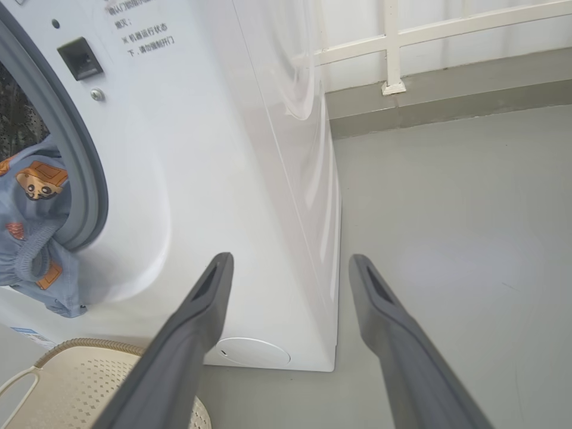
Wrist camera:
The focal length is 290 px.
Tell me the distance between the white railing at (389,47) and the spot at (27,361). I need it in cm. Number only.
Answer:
123.7
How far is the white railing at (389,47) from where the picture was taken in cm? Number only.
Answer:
88.6
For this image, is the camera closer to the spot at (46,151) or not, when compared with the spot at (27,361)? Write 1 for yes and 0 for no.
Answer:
1
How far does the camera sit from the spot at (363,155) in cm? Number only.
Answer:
86.6
